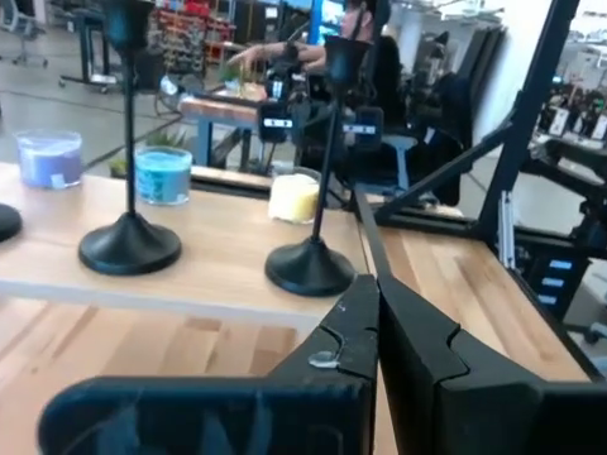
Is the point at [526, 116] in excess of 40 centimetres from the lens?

Yes

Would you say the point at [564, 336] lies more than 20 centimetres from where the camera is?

Yes

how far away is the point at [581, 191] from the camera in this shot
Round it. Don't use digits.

Eighty-two centimetres

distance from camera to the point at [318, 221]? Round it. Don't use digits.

Thirty-three centimetres

